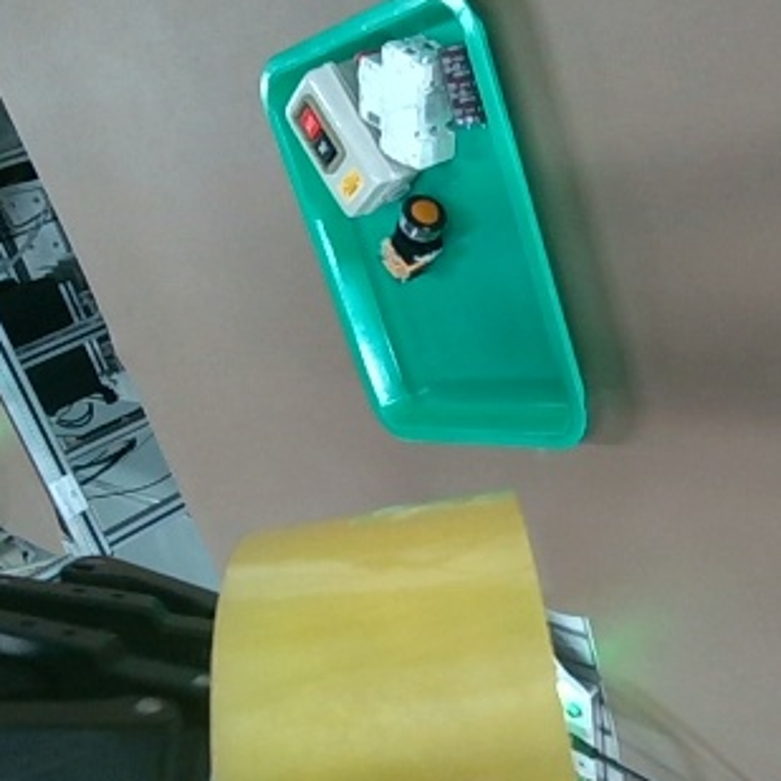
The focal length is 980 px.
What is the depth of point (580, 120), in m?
0.632
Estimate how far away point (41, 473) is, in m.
1.917
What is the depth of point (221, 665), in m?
0.132
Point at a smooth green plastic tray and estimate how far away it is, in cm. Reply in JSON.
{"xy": [466, 357], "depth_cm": 82.0}
